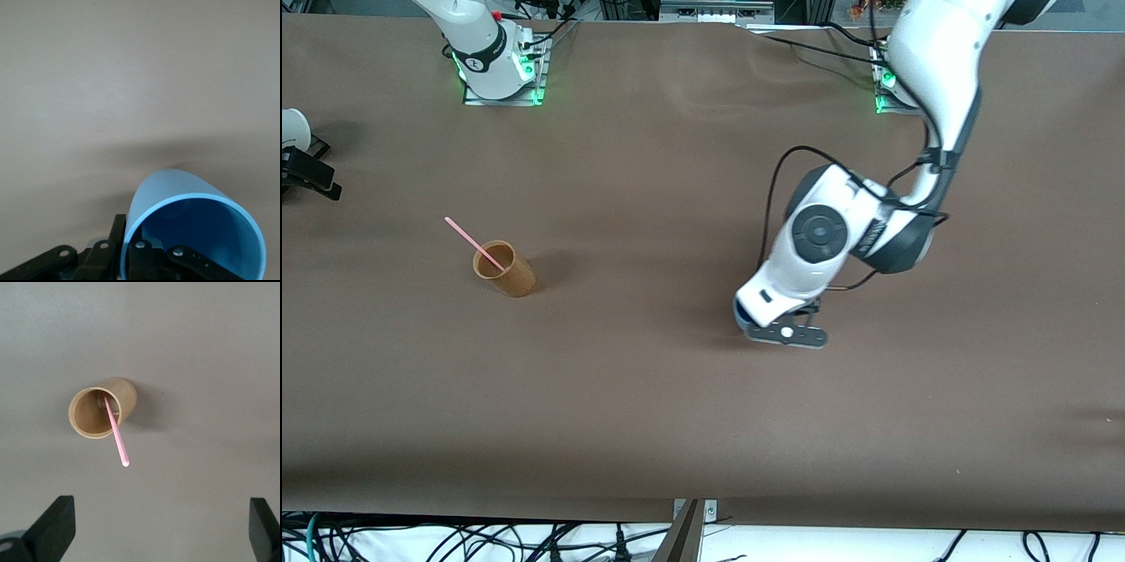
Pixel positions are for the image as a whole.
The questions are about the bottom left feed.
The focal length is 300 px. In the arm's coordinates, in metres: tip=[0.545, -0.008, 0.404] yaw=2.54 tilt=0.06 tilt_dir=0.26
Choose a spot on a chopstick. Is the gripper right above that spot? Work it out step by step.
Chopstick: at (116, 435)
Spot straight below the gripper: (185, 393)
Gap right in the picture ≈ -0.095 m
Gap up in the picture ≈ -0.037 m
Picture right, in the arm's axes = (cos(yaw), sin(yaw)) = (cos(2.54), sin(2.54)) = (-0.824, 0.566)
Picture up, in the arm's axes = (-sin(yaw), cos(yaw)) = (-0.566, -0.824)
Move = gap right × picture right + gap up × picture up = -0.095 × (-0.824, 0.566) + (-0.037) × (-0.566, -0.824) = (0.099, -0.023) m
Target = tip + move = (0.545, -0.008) + (0.099, -0.023) = (0.644, -0.031) m
Distance to move = √(0.099² + (-0.023)²) = 0.102 m
Lined up (within 0.02 m)? 0.102 ≥ 0.02, so no
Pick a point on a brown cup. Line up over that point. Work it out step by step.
Brown cup: at (118, 399)
Spot straight below the gripper: (185, 393)
Gap right in the picture ≈ -0.098 m
Gap up in the picture ≈ 0.008 m (measured in the arm's xy plane; from this camera angle, the point appears below the landing spot)
Picture right, in the arm's axes = (cos(yaw), sin(yaw)) = (cos(2.54), sin(2.54)) = (-0.824, 0.566)
Picture up, in the arm's axes = (-sin(yaw), cos(yaw)) = (-0.566, -0.824)
Move = gap right × picture right + gap up × picture up = -0.098 × (-0.824, 0.566) + 0.008 × (-0.566, -0.824) = (0.076, -0.062) m
Target = tip + move = (0.545, -0.008) + (0.076, -0.062) = (0.621, -0.070) m
Distance to move = √(0.076² + (-0.062)²) = 0.098 m
Lined up before the move (within 0.02 m)? 0.098 ≥ 0.02, so no
